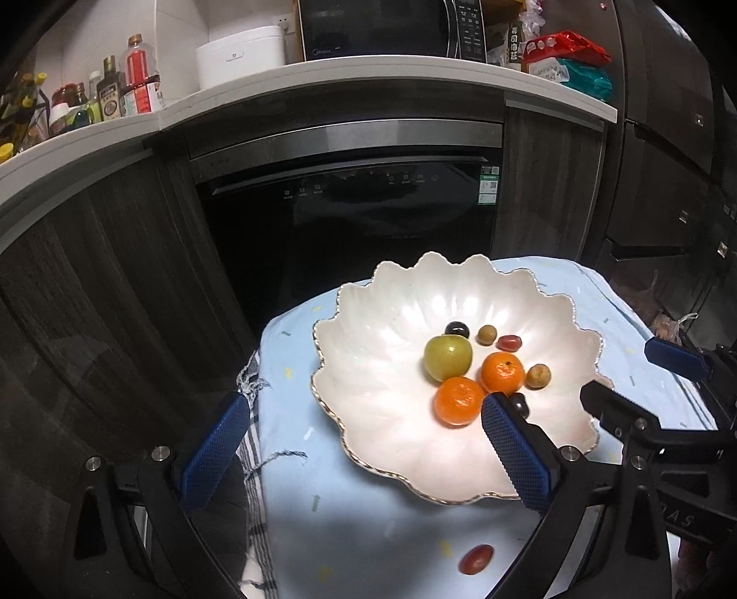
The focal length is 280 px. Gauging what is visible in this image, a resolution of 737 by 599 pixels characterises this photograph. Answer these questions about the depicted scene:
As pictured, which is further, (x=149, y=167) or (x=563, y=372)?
(x=149, y=167)

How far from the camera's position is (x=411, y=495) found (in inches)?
7.70

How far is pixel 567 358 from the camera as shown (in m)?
0.241

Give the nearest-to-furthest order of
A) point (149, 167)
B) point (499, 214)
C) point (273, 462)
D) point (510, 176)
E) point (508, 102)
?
point (273, 462), point (149, 167), point (508, 102), point (510, 176), point (499, 214)

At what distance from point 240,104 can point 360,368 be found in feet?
1.469

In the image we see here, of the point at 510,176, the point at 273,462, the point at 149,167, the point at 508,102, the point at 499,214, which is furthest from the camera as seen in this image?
the point at 499,214

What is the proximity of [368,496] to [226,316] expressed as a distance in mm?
542

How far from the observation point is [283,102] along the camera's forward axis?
0.347 m

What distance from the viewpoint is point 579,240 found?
0.589 metres

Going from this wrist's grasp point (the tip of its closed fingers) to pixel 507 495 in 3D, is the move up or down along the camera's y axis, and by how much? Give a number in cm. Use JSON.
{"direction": "down", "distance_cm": 8.1}

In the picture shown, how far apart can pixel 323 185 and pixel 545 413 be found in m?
0.474

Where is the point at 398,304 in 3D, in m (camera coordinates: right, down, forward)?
(0.039, -0.011, 0.324)

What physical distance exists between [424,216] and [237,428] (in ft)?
1.704

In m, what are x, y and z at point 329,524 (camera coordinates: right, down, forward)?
(-0.028, 0.169, 0.179)

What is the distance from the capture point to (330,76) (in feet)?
1.007

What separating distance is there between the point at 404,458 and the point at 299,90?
1.675 ft

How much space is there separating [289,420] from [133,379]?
9.22 inches

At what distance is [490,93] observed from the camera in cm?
35.5

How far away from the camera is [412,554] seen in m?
0.156

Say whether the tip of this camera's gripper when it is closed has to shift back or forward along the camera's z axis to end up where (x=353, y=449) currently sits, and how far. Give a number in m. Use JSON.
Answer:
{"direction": "forward", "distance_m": 0.038}

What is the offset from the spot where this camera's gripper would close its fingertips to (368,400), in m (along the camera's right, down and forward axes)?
(0.004, 0.046, 0.122)

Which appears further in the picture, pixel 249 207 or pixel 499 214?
pixel 499 214

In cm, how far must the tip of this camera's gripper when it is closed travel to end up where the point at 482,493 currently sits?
11.4

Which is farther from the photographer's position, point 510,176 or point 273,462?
point 510,176

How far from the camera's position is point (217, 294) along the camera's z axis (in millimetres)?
565

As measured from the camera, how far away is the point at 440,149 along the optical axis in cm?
43.5

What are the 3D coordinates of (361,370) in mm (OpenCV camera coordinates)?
(-3, 55, 272)
